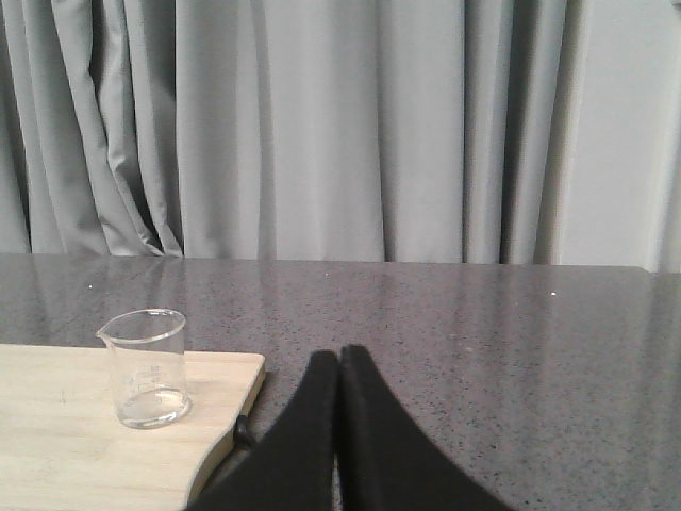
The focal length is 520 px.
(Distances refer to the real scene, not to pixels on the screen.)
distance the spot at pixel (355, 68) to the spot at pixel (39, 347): 48.2 cm
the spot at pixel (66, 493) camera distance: 27.1 cm
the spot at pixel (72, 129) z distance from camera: 72.9 cm
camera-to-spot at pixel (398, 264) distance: 73.1 cm
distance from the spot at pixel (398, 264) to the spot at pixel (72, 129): 49.0 cm
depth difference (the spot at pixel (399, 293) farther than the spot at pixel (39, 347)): 18.1 cm
